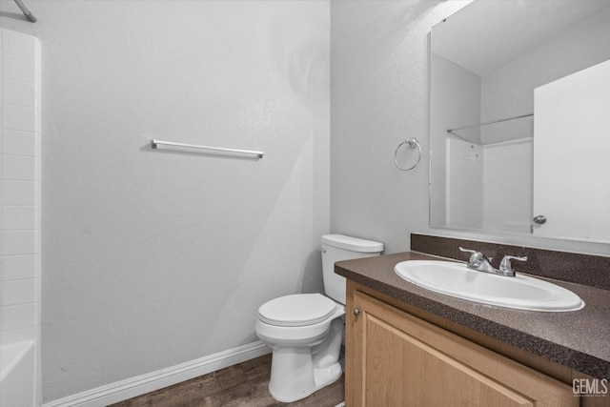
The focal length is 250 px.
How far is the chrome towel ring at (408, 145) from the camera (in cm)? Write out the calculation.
Opposite edges: (407, 139), (407, 171)
Physical span ≈ 17.1 cm
Span in the image = 171 − 139 = 32 px
Distance = focal length × physical span ÷ span in the image = 250 × 17.1 ÷ 32 = 133.6 cm
